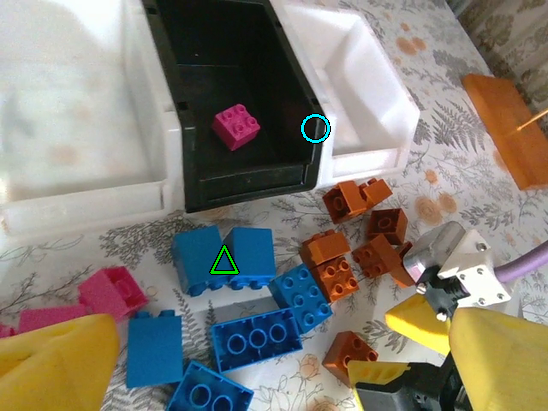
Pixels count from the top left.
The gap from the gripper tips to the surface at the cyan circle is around 21.2 cm.
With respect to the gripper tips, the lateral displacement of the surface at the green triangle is 4.1 cm to the left.
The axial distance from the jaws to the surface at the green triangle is 13.1 cm.
